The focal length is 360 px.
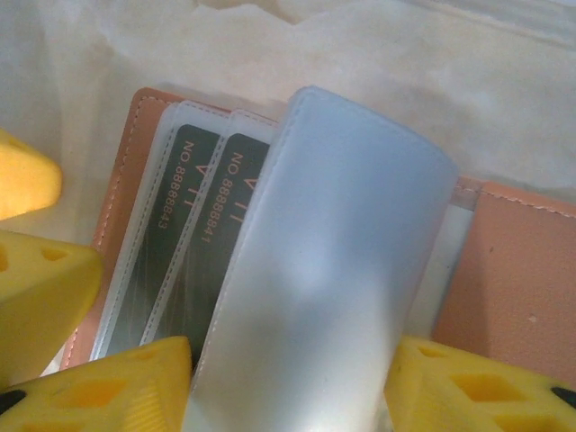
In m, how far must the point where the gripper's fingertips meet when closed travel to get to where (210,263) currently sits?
0.032

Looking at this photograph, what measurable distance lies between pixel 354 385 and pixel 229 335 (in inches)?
1.27

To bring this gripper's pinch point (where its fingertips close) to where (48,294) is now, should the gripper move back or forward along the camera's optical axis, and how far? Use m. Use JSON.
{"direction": "back", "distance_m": 0.025}

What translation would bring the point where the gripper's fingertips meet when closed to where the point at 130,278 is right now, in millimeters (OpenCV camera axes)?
(-46, -18, 9)

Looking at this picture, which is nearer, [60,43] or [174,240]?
[174,240]

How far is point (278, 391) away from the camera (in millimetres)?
84

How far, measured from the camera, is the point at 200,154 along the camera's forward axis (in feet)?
0.314

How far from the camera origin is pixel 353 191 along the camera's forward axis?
0.079 m

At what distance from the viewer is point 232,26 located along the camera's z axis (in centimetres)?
11.2

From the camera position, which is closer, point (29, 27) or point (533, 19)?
point (533, 19)

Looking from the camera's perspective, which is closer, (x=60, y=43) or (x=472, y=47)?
(x=472, y=47)

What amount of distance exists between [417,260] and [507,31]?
2.61 inches

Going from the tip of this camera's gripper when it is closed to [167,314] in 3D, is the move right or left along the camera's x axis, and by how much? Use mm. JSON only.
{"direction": "left", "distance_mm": 34}

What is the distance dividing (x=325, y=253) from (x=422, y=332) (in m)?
0.037

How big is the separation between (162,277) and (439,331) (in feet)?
0.249

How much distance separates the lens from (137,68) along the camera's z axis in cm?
11.9

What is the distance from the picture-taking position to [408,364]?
8.0 centimetres

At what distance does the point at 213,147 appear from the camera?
0.095 m

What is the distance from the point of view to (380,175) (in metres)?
0.079

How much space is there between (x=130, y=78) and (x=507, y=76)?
0.115 metres

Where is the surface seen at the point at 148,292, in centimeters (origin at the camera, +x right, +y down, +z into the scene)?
(-3.9, 2.0, 10.0)

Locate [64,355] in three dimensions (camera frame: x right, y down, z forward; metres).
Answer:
(-0.073, 0.044, 0.114)

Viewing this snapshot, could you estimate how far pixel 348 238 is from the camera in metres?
0.079

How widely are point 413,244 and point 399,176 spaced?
0.016 m

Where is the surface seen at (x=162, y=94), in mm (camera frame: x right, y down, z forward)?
(-39, -39, 110)
